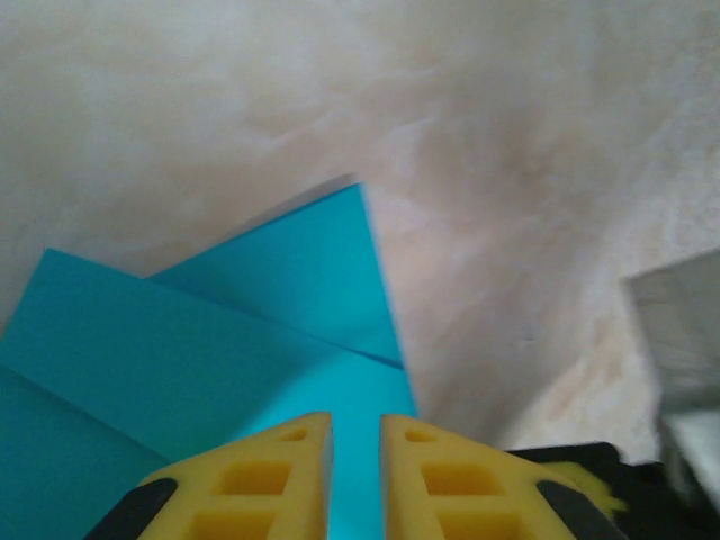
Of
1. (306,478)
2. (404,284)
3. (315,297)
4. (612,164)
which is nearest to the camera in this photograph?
(306,478)

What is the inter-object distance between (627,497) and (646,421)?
25.2 cm

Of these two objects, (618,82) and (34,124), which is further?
(618,82)

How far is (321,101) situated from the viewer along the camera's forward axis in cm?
10.1

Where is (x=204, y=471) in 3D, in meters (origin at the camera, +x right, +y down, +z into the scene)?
(-0.022, 0.030, 0.066)

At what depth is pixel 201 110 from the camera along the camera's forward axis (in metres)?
0.084

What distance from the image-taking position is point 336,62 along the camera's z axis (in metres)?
0.102

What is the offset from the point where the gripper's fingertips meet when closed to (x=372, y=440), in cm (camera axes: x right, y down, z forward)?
(0.5, 1.4, 3.4)

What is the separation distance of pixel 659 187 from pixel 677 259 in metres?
0.080

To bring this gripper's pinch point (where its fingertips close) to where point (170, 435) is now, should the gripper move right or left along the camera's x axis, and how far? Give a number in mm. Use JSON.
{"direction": "left", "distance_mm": 38}

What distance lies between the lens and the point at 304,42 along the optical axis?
96 mm

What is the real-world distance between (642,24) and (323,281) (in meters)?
0.216

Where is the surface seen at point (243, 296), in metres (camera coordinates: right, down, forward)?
(-0.023, 0.005, 0.094)

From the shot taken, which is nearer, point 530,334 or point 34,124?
point 34,124

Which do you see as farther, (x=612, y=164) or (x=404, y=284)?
(x=612, y=164)

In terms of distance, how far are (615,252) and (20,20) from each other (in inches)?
9.98

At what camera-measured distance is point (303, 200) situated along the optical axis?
102 mm

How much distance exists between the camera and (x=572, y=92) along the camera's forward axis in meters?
0.176

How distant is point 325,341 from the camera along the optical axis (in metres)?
0.110

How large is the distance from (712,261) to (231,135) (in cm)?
10.3

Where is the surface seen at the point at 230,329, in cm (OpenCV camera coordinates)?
(-2.6, 1.2, 9.3)

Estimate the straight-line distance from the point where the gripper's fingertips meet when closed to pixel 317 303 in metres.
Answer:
0.032

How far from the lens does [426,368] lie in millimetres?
142

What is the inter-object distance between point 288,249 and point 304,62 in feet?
0.135

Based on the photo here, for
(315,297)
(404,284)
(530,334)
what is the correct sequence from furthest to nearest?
(530,334), (404,284), (315,297)

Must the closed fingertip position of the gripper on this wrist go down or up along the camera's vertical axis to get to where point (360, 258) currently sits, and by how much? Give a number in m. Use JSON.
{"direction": "up", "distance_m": 0.038}

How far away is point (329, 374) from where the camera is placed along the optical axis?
113mm
